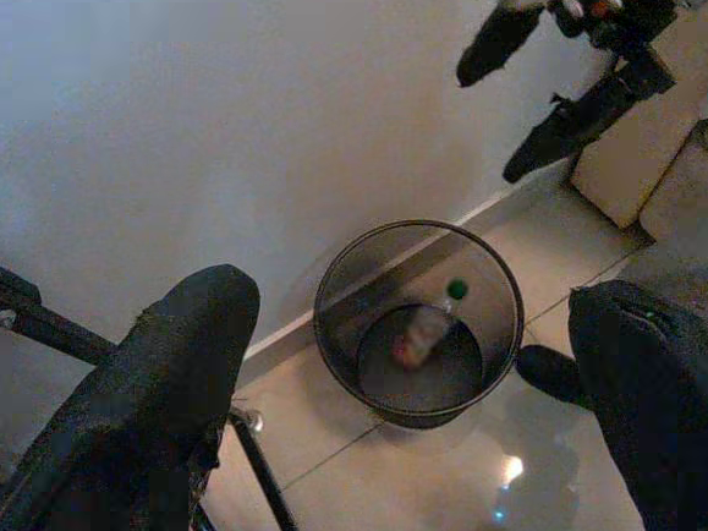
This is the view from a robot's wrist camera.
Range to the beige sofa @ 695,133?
I'd say 65.8 cm.
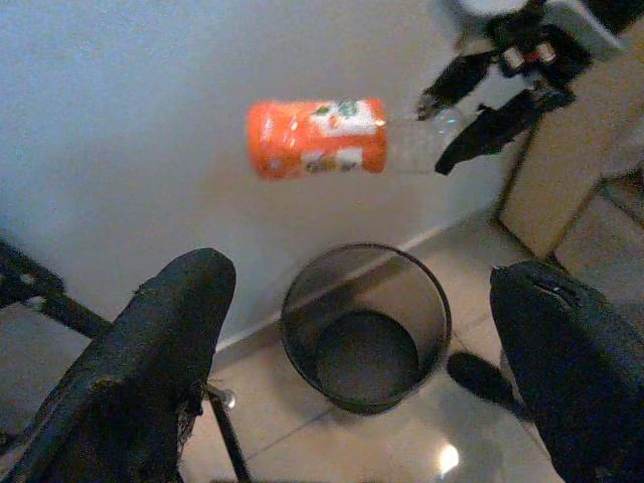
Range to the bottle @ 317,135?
I'd say 30.7 cm.
